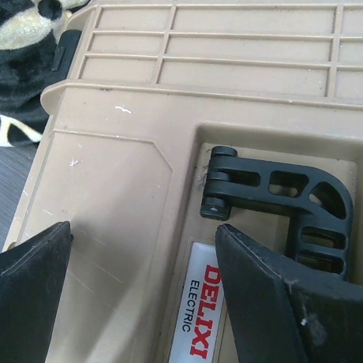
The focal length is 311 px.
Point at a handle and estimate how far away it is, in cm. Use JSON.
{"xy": [286, 201], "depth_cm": 13.7}
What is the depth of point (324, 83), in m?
0.152
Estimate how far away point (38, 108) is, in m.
0.388
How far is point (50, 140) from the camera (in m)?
0.183
